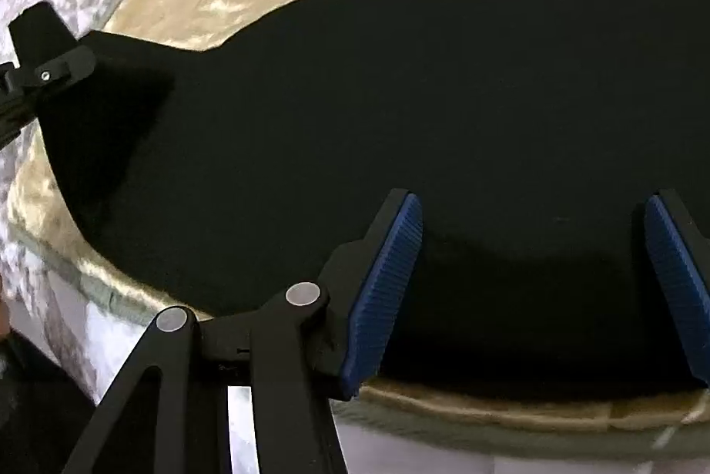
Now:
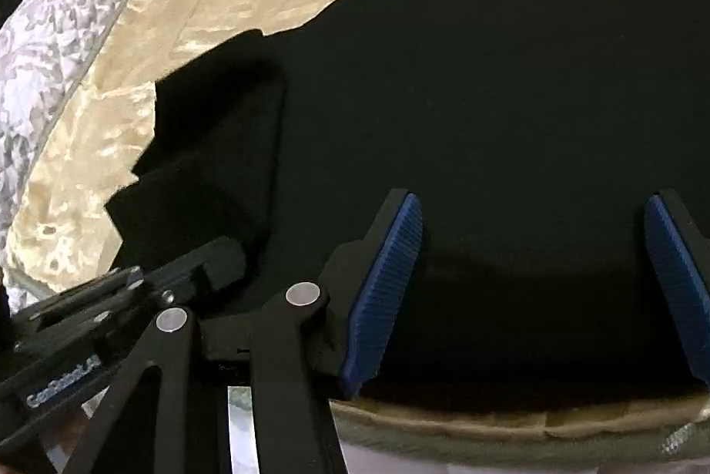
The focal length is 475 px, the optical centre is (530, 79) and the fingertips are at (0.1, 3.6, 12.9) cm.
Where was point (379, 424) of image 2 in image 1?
[422, 412]
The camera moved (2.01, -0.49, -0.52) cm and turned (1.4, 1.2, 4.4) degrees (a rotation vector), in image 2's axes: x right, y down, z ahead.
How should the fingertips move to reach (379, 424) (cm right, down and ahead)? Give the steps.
Match in image 1: (422, 412)
Lens distortion: too large to triangulate
Depth by eye ≈ 10.9 cm
Right of the camera ≈ -4.5 cm
Down from the camera ≈ 10.3 cm
From the fingertips = (right, down, depth) - fingertips = (-4.5, 10.3, 10.9) - (0.1, 3.6, 12.9) = (-4.6, 6.7, -2.0) cm
Would the fingertips close on that exact spot? no
